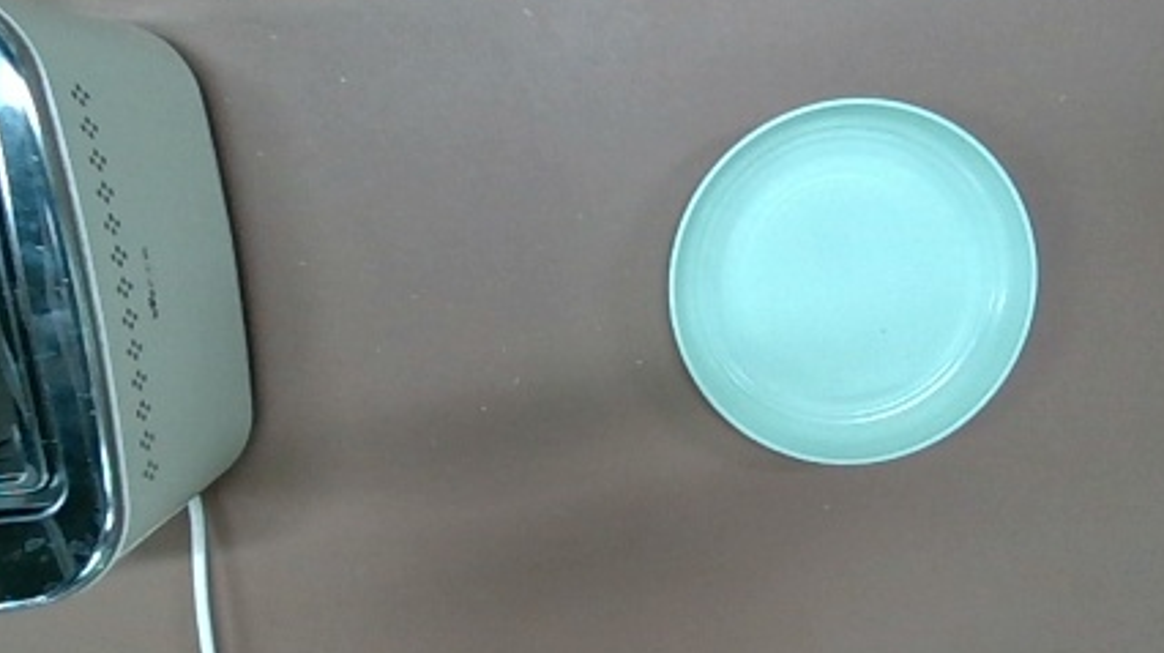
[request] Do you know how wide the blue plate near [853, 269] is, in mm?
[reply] Looks like 199 mm.
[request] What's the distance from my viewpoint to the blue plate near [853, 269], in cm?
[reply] 58.6 cm or so.
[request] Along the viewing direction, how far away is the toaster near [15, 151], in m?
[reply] Looks like 0.394 m.
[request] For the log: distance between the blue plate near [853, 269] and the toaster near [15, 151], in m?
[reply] I get 0.404 m.
